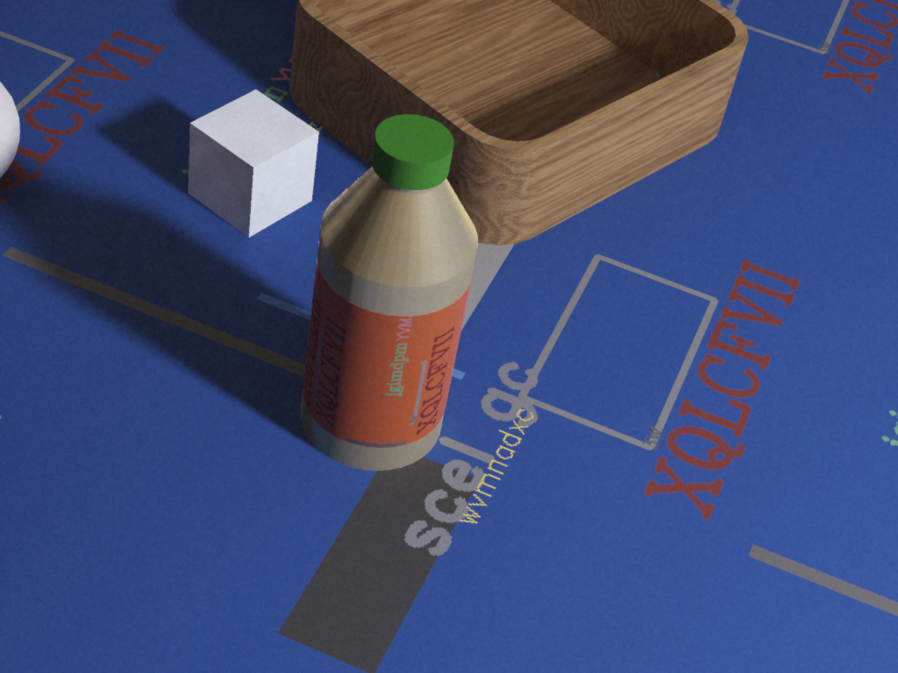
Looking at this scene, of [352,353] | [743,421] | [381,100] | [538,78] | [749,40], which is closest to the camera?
[352,353]

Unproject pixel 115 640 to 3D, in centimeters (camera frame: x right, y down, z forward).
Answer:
(-12.8, 11.6, 60.4)

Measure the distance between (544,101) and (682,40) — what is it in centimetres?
8.8

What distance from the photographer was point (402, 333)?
0.626 meters

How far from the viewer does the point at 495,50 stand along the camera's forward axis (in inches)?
36.26

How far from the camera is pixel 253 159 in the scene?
0.753 meters

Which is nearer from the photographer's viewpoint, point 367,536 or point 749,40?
point 367,536

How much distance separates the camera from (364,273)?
0.608m

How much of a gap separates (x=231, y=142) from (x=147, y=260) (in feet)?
0.228

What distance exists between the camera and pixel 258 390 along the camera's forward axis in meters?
0.707

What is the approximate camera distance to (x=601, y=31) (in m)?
0.947

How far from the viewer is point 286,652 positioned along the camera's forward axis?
0.611 meters

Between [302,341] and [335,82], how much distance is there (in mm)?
164

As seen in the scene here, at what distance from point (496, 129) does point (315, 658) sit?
0.358 m

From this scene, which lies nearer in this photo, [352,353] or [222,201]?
[352,353]

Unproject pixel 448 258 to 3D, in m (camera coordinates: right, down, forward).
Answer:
(0.000, -0.030, 0.613)

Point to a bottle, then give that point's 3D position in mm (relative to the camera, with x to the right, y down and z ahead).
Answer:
[388, 302], at (-23, -13, 614)

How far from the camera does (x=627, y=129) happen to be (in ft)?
2.663
